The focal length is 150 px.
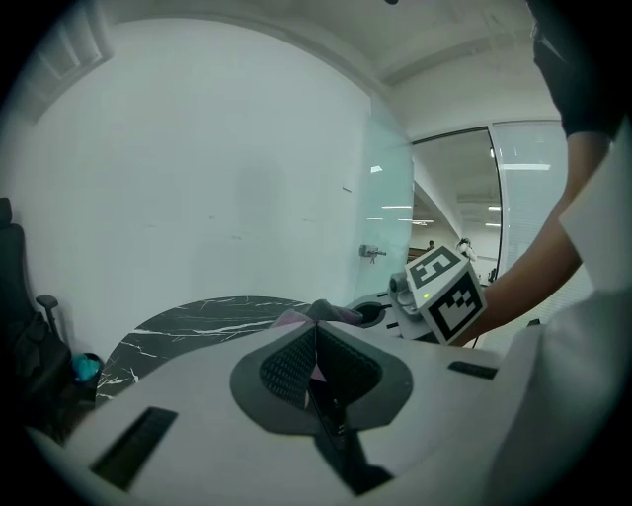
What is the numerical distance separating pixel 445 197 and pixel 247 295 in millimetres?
4216

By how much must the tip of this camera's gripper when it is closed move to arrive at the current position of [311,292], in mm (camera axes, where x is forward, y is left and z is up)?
(795, 35, -200)

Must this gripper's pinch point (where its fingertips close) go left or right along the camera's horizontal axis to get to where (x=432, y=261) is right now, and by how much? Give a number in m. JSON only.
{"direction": "right", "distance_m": 0.124}

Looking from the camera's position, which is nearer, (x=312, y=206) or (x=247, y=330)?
(x=247, y=330)

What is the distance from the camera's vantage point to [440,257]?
0.135 m

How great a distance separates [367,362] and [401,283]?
0.131 meters

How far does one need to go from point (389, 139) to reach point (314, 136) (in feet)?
3.176

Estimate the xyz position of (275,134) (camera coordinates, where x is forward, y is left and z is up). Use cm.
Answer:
(67.8, 22.3, 63.6)

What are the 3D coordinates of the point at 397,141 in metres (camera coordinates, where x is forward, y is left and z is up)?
(1.314, -0.906, 1.217)

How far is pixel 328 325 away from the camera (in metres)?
0.095

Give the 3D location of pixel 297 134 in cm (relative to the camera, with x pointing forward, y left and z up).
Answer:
(74.9, 10.7, 69.1)

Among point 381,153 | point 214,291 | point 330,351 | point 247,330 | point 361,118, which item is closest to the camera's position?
point 330,351

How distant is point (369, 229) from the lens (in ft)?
3.804

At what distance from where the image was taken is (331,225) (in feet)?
3.119

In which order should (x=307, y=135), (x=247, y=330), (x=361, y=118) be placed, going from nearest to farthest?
1. (x=247, y=330)
2. (x=307, y=135)
3. (x=361, y=118)

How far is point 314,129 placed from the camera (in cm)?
80.1

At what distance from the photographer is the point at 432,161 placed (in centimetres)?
187.0

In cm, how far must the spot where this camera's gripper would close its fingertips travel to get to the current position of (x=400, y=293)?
10.9

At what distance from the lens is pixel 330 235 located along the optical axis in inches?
37.48

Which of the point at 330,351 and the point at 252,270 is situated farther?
the point at 252,270

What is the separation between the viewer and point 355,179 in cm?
103.6

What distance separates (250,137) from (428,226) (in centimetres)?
535.6

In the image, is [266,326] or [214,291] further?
[214,291]

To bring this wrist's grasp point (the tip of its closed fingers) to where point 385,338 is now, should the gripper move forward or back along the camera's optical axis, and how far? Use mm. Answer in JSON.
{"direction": "back", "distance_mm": 35}

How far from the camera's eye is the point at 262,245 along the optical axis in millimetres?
721

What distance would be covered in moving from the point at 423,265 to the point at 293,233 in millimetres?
713

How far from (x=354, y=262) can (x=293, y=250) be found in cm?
49.9
